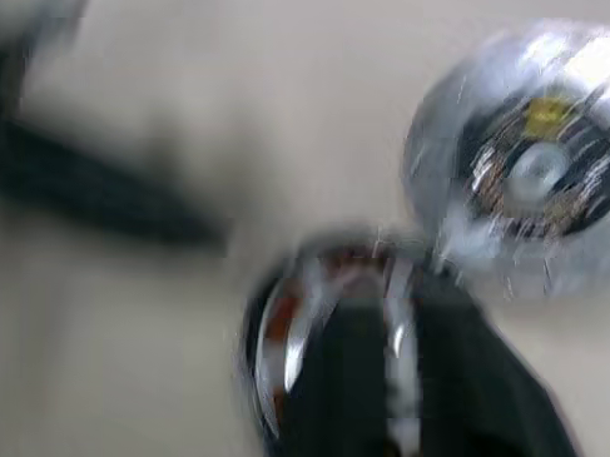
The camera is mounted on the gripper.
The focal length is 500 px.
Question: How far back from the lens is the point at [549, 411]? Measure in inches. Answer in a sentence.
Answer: In this image, the depth of the point at [549, 411] is roughly 2.4 inches.

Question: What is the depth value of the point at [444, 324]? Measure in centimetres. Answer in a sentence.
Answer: The camera is separated from the point at [444, 324] by 7.3 centimetres.

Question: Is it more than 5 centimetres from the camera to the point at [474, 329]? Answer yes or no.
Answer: Yes

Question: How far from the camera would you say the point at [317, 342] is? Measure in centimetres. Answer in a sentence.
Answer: The camera is separated from the point at [317, 342] by 7.3 centimetres.

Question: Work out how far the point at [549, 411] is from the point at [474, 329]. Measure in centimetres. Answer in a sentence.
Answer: The direct distance between the point at [549, 411] and the point at [474, 329] works out to 1.5 centimetres.

